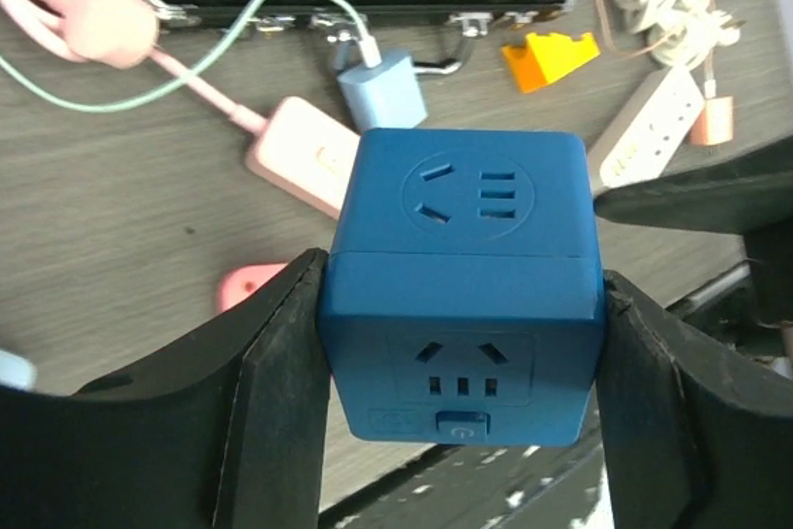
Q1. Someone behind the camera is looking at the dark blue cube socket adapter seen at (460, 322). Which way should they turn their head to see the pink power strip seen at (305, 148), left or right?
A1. Left.

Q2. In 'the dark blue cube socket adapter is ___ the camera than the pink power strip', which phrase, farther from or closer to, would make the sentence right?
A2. Closer to.

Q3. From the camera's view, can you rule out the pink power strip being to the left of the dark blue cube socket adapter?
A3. No.

